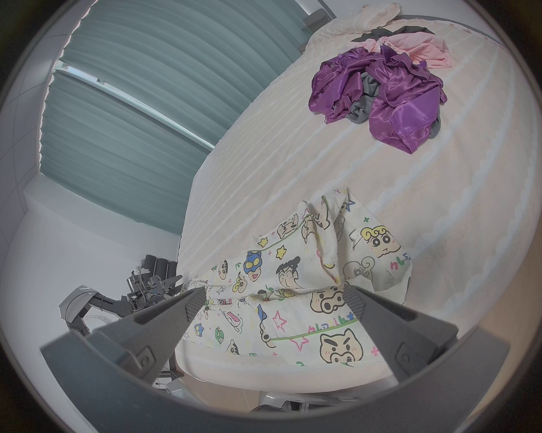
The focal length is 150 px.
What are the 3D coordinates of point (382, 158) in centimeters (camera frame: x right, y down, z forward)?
(17.2, -9.0, 18.0)

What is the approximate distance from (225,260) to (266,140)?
1.337 ft

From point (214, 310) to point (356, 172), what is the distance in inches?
15.51

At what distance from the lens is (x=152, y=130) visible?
112.0 centimetres

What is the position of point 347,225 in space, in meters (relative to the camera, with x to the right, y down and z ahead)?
(0.107, 0.012, 0.189)

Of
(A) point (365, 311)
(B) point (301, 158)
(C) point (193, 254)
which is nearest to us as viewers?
(A) point (365, 311)

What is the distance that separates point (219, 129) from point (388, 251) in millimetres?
1714

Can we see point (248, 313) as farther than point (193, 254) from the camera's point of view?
No

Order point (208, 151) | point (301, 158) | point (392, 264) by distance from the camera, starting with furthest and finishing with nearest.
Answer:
point (208, 151) → point (301, 158) → point (392, 264)

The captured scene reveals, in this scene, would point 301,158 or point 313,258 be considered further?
point 301,158

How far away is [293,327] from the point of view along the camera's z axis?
148mm

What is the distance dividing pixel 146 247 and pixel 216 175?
1.863 m

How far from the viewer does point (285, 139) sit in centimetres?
38.8

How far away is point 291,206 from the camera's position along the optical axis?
0.279 m

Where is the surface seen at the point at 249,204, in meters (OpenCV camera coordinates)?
(-0.056, -0.033, 0.387)

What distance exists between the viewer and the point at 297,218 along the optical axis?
235 mm

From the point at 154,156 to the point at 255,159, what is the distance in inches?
63.60

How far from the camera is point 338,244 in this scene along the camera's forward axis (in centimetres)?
18.8

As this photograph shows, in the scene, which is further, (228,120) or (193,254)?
(228,120)

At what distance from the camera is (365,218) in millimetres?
173

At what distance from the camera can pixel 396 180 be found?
0.518 ft

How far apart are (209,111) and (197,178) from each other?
73.8 centimetres

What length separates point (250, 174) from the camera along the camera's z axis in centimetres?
45.1
